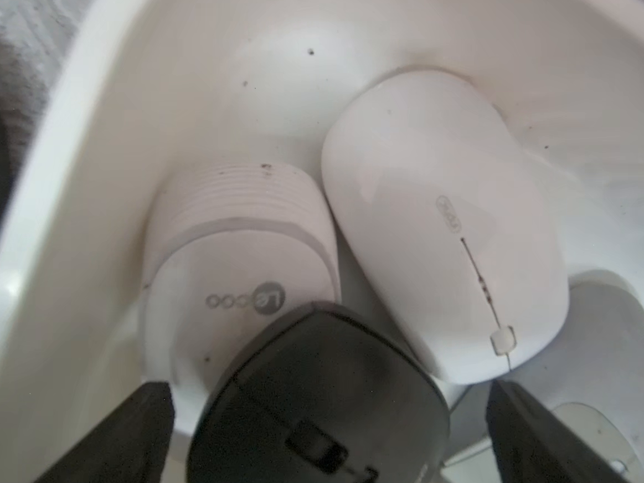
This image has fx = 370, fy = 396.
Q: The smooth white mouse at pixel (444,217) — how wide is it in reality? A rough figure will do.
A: 62 millimeters.
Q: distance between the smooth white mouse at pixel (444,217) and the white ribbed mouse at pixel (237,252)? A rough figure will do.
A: 61 millimeters.
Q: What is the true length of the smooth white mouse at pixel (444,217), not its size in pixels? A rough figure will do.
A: 96 millimeters.
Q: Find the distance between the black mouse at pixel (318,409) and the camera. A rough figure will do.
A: 88 millimeters.
